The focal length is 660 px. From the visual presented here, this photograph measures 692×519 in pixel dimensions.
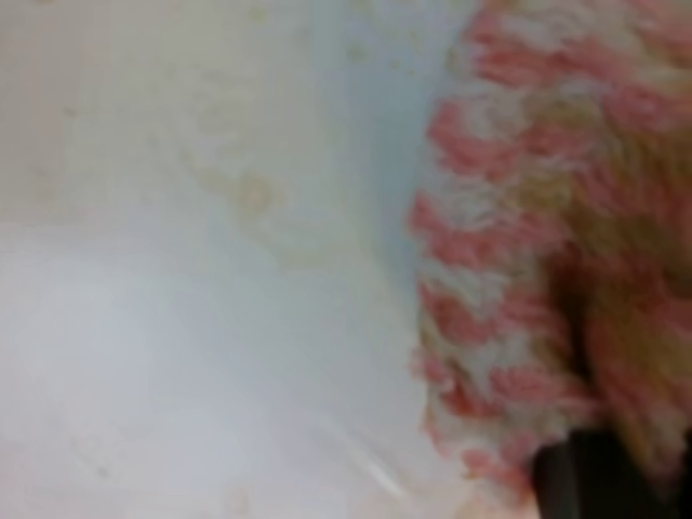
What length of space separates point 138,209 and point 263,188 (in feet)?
0.094

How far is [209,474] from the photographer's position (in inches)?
5.93

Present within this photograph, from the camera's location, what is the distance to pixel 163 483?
0.507 feet

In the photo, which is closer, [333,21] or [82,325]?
[333,21]

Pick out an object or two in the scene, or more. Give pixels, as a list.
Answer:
- pink-and-white rag (519, 216)

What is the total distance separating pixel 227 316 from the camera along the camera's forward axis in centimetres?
14.1

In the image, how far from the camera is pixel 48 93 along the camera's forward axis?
14.0 cm

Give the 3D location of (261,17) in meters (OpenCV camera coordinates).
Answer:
(-0.014, -0.050, 0.126)

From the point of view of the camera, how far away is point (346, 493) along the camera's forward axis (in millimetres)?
143

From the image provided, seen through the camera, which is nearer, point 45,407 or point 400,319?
point 400,319

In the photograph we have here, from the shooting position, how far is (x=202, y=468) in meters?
0.151

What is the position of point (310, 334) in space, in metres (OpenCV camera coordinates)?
(-0.005, 0.012, 0.137)

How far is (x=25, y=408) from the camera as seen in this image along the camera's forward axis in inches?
6.31

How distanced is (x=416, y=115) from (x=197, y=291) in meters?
0.059

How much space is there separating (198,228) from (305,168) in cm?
2.7

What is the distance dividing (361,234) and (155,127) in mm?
48

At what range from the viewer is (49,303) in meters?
0.152
